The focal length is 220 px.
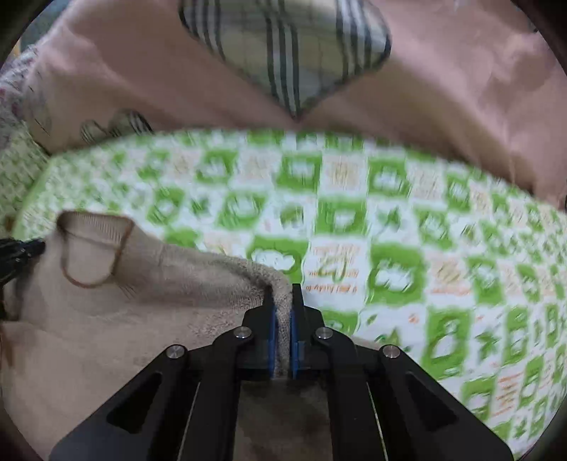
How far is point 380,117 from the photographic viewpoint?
0.185m

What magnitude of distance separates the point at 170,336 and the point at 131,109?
11.41 inches

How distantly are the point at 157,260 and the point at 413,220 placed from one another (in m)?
0.195

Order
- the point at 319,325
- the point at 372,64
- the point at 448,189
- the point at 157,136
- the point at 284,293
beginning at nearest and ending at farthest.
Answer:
the point at 319,325
the point at 284,293
the point at 372,64
the point at 448,189
the point at 157,136

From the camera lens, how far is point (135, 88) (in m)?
0.183

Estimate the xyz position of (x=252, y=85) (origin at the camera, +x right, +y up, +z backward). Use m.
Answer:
(-0.031, 0.157, -0.189)

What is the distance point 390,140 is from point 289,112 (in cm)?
11.2

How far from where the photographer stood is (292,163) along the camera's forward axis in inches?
7.61

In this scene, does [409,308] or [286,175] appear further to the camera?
[286,175]

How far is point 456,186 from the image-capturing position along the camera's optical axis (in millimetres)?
164

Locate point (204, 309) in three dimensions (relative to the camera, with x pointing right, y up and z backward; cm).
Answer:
(-4.8, -4.6, -12.4)

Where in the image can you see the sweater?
(106,319)

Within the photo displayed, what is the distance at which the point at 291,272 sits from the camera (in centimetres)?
13.1

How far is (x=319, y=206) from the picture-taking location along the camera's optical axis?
0.169m

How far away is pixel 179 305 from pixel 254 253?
0.062 metres

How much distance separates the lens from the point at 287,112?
0.686ft

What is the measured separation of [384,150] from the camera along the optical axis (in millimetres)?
190

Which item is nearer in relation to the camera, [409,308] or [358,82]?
[409,308]
